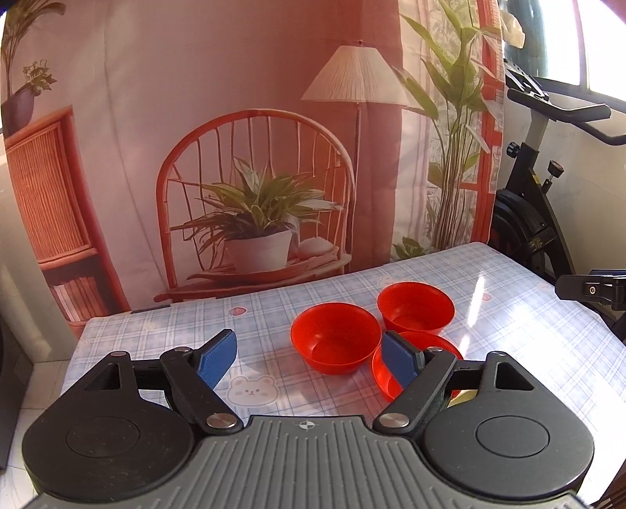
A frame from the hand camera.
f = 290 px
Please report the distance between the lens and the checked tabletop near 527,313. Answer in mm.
The camera is 422 mm from the checked tabletop near 527,313.
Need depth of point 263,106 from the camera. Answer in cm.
The camera is 46.9 cm from point 263,106.
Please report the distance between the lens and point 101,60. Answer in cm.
Roughly 32.2 cm.
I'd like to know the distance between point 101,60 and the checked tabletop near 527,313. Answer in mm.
It comes to 897 mm.
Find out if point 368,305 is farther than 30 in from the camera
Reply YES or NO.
NO
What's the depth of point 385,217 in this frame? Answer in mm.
Close to 689 mm.
